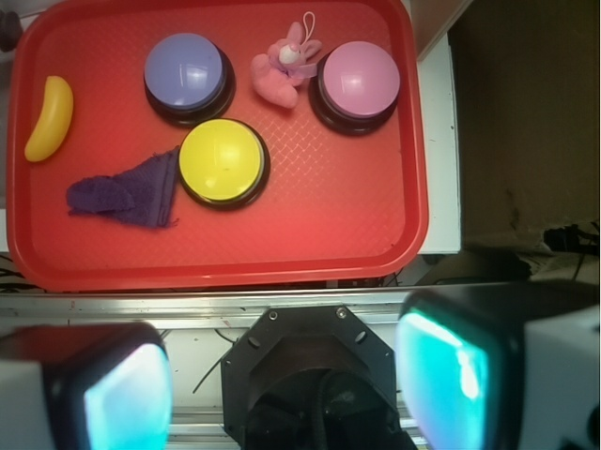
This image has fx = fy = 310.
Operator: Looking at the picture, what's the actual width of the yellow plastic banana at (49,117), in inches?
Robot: Best guess: 1.1 in.
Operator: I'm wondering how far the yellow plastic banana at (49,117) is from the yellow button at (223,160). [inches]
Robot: Looks like 6.9 in.
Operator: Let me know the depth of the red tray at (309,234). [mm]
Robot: Close to 294 mm.
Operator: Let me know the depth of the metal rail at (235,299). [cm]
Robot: The depth is 27.6 cm.
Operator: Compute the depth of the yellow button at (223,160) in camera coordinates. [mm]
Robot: It's roughly 259 mm from the lens.
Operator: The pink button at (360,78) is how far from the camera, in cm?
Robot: Depth: 26.6 cm.
